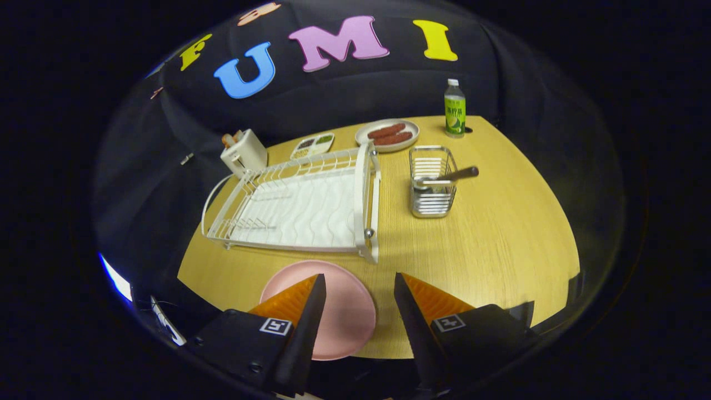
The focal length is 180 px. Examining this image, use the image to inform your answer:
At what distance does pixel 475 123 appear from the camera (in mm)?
469

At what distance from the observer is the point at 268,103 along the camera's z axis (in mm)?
585

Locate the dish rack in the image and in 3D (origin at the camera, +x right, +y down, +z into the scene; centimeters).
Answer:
[299, 208], at (-13.7, 0.2, 39.7)

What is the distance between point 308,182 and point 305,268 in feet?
0.869

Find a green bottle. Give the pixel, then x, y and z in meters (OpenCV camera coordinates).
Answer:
(454, 108), at (0.246, -0.295, 0.361)

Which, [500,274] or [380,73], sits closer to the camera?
[500,274]

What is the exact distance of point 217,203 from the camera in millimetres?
562

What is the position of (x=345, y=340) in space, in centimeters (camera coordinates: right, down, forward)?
(-2.0, 20.9, 18.4)

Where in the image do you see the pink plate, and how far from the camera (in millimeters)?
(341, 319), 210 millimeters

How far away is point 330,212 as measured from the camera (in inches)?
14.22

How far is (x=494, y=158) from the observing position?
1.156 ft

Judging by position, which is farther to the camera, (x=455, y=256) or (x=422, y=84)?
(x=422, y=84)

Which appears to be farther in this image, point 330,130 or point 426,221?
point 330,130

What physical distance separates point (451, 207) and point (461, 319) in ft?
0.884

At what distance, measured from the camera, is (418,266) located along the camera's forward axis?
0.245 meters

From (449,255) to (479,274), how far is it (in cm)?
6.0

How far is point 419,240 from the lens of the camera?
0.274 metres

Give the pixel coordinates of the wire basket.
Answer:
[432,186]

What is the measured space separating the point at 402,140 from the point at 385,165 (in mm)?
109

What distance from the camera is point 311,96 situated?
0.584 m

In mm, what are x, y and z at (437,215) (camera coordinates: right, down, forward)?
(128, 15, 283)

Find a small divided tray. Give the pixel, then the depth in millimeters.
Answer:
[314,144], 573 millimeters

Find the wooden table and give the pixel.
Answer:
(499, 244)
